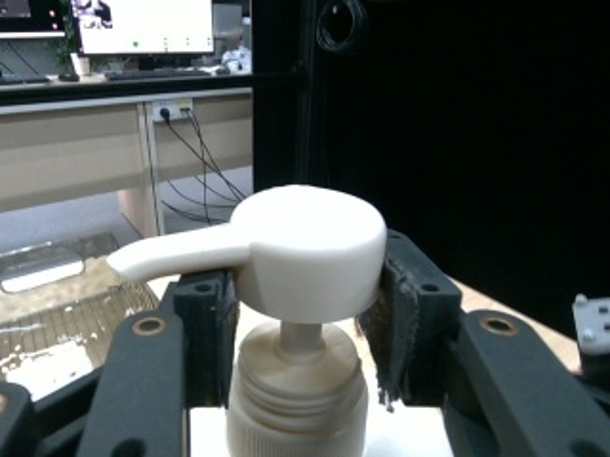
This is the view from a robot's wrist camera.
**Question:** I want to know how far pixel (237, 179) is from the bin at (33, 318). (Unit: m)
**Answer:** Approx. 1.61 metres

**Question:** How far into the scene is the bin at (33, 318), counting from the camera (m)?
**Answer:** Approx. 0.41 metres

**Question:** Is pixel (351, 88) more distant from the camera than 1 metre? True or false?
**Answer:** True

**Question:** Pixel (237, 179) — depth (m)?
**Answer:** Approx. 1.99 metres

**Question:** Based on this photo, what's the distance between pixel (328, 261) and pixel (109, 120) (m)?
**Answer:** Approx. 1.65 metres

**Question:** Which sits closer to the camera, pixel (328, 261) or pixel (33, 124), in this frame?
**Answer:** Pixel (328, 261)

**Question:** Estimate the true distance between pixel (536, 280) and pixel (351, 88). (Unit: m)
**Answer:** Approx. 0.79 metres

